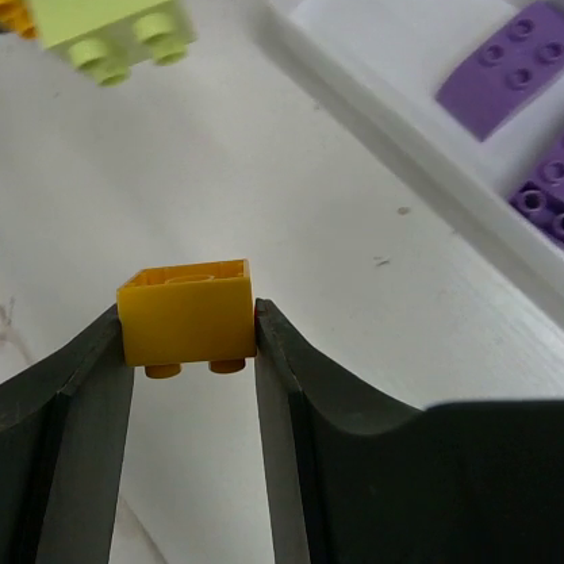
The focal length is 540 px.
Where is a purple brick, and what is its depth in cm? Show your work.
Location: (515, 64)
Endpoints: (490, 38), (536, 95)
Size in pixels = √((536 − 490)² + (95 − 38)²) = 73 px
Physical size ≈ 3.2 cm
Distance = focal length × physical size / size in pixels = 540 × 3.2 / 73 = 23.7 cm
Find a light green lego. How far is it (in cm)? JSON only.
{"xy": [116, 16], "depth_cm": 11.2}
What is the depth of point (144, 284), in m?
0.134
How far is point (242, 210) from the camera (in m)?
0.284
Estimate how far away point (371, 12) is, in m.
0.276
